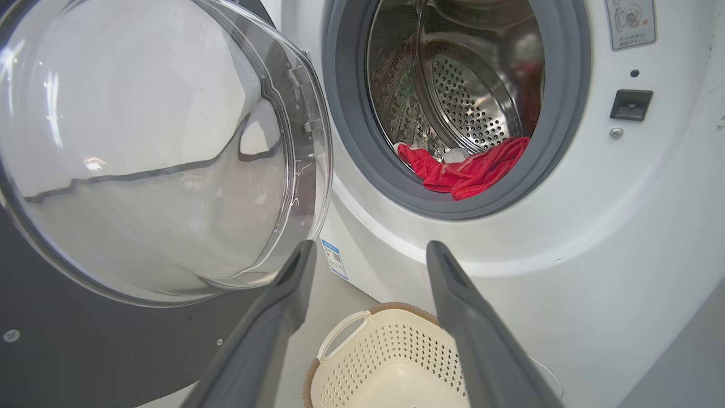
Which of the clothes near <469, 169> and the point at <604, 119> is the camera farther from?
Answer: the clothes near <469, 169>
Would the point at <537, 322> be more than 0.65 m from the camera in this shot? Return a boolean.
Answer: false
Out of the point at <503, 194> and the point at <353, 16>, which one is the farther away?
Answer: the point at <353, 16>
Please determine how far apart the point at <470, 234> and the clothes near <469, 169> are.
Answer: 0.096 m
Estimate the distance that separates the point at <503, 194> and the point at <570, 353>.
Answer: 0.204 m
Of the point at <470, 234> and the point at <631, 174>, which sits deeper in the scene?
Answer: the point at <470, 234>
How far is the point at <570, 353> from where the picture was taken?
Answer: 0.312 m
